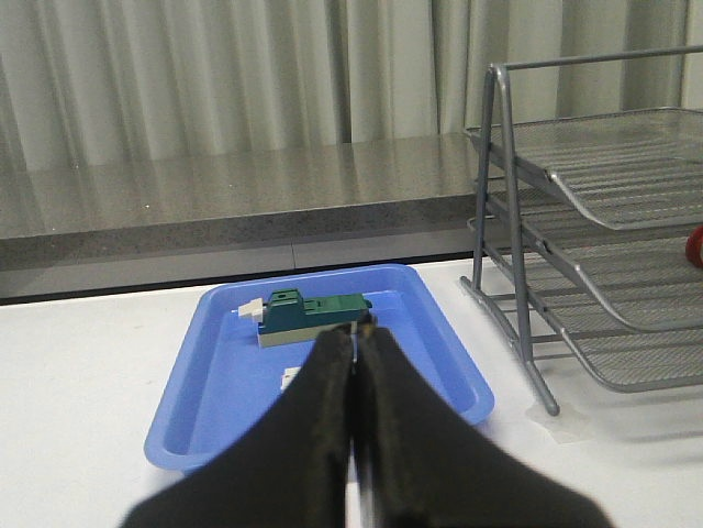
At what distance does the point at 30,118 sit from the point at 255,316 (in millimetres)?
994

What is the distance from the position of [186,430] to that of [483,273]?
411 millimetres

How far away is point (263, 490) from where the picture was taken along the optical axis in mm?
64

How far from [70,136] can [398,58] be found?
79.4 cm

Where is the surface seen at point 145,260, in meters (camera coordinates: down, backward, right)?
(0.028, -0.746, -0.285)

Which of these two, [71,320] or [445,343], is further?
[71,320]

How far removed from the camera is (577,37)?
1.290 meters

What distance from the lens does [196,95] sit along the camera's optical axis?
1.254 meters

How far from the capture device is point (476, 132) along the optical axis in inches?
25.38

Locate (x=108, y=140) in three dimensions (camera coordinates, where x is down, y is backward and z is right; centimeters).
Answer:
(-23.5, -128.3, -57.8)

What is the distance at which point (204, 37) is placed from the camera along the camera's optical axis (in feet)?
3.892

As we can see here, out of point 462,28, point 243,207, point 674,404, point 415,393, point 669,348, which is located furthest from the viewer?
point 462,28

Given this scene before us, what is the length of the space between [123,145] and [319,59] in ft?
1.693

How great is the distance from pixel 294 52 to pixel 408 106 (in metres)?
0.291

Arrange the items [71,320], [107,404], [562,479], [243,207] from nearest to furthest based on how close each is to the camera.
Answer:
[562,479] → [107,404] → [71,320] → [243,207]

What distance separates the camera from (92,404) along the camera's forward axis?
0.505m

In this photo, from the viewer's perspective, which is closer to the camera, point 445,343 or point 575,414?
point 575,414

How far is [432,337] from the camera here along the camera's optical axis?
52.2 centimetres

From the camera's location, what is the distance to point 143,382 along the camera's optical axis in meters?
0.532

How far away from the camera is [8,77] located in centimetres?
120.0

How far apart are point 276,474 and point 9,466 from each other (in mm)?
476

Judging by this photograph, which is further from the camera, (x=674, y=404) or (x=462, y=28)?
(x=462, y=28)

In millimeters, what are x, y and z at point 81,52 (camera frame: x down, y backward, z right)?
(-417, -1210, -603)
